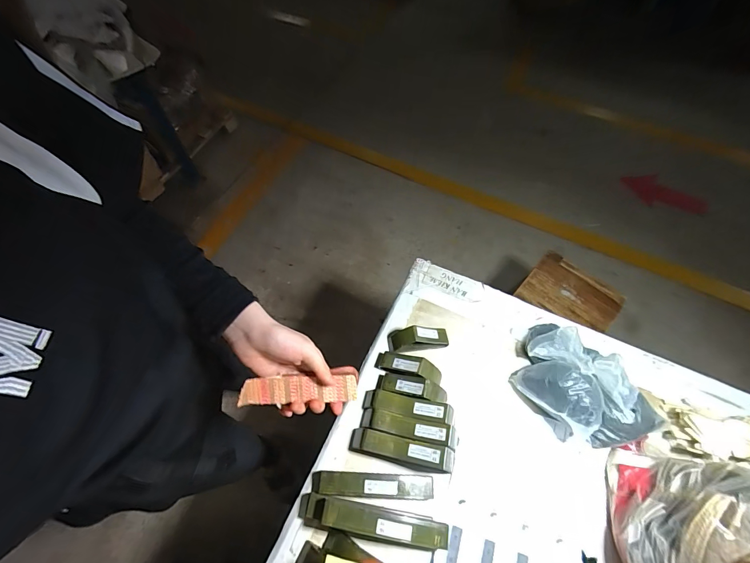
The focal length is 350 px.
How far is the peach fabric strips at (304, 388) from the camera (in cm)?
41.0
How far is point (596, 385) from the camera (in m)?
0.548
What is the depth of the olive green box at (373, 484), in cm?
55.5
